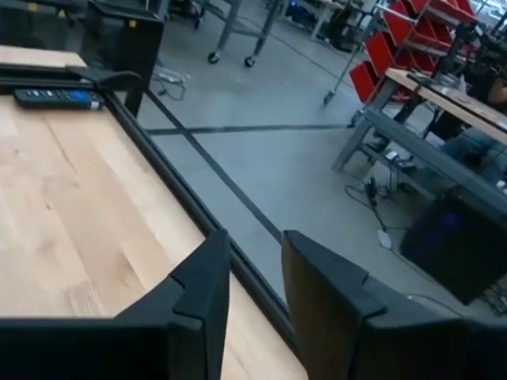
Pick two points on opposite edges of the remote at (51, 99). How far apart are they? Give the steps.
Actual size ≈ 13.6 cm
Edges: (15, 99), (103, 99)
Size in pixels = 103 − 15 = 88 px
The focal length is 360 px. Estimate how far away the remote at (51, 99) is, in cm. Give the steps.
Depth = focal length × actual size ÷ size in pixels = 360 × 13.6 ÷ 88 = 55.6 cm
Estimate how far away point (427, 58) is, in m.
3.675
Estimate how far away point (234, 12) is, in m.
3.610
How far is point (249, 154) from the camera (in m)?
2.521
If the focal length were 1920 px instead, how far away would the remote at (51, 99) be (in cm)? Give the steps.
Depth = focal length × actual size ÷ size in pixels = 1920 × 13.6 ÷ 88 = 296.7 cm
